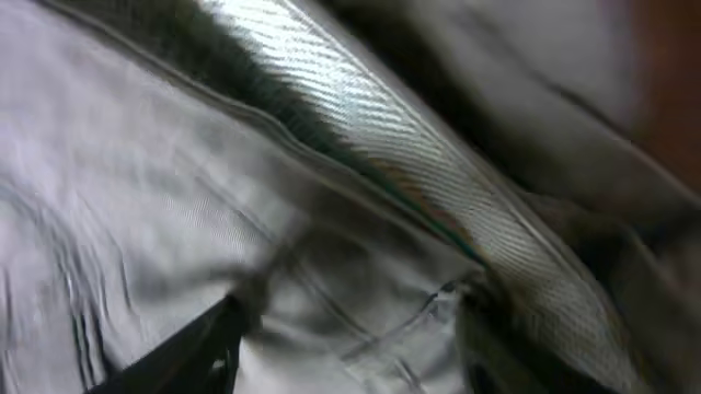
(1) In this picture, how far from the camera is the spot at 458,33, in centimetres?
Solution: 8 centimetres
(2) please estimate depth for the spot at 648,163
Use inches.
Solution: 3 inches
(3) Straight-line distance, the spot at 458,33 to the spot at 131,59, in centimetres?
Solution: 8 centimetres
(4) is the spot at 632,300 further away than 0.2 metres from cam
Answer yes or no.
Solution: no
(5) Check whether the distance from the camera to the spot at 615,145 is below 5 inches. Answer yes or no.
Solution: yes
